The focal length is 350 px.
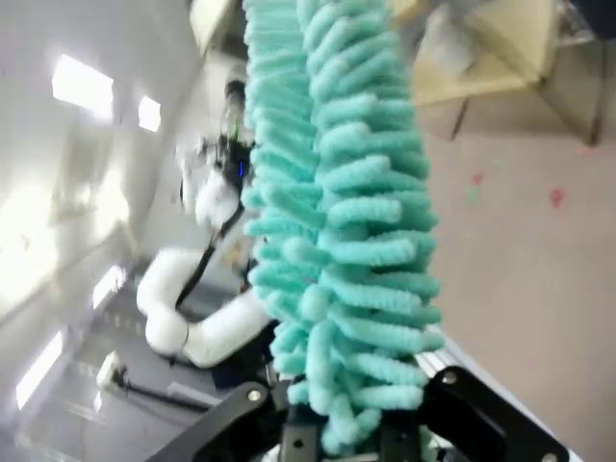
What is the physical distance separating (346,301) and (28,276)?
2.812 meters

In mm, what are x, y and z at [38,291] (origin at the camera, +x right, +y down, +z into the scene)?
(-2088, 389, 2208)

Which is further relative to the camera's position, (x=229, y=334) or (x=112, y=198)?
(x=112, y=198)

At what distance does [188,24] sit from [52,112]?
1.933 m

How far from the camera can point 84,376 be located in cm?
291.4

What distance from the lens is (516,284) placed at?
0.476 metres

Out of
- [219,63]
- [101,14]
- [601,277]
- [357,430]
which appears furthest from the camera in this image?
[219,63]

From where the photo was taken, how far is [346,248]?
0.312 ft

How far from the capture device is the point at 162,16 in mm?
2439

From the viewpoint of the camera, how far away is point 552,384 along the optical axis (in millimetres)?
348

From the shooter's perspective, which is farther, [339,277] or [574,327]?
[574,327]

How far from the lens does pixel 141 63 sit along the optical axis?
253.1 cm

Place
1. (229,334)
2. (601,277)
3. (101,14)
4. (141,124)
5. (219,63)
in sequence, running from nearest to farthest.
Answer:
(601,277) → (229,334) → (101,14) → (141,124) → (219,63)

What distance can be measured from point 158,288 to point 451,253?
2.485 feet

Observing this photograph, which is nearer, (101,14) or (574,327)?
(574,327)

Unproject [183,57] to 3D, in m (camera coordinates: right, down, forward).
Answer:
(-1.274, -1.980, 3.269)

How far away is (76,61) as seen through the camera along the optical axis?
1684mm

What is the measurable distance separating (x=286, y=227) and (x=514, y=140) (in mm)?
625

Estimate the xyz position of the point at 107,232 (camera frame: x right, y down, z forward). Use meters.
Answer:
(-2.022, -0.098, 3.271)

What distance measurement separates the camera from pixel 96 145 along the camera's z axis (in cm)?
243.0

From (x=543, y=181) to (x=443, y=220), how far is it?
269 millimetres

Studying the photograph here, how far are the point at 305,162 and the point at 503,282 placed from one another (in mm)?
523

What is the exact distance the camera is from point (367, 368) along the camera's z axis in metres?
0.094
